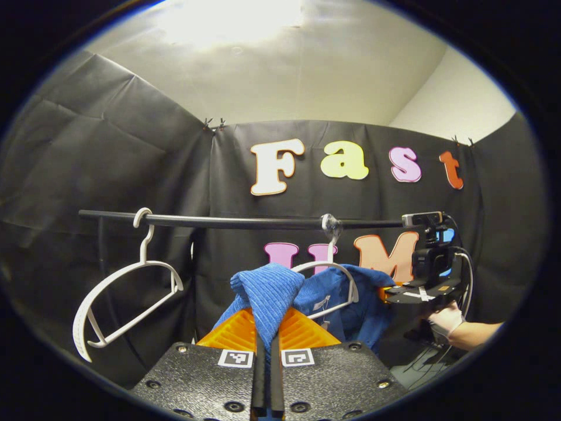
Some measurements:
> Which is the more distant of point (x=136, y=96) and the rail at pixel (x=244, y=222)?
point (x=136, y=96)
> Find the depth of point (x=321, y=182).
~76.4 cm
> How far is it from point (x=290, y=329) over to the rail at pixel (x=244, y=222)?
~17.6 cm
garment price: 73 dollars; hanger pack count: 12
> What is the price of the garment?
73 dollars
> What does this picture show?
Robot grippers hold a blue garment by a black rail with white hangers, in front of a black backdrop decorated with colourful letters.
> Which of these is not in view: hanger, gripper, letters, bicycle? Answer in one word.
Bicycle
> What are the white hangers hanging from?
A black horizontal rail
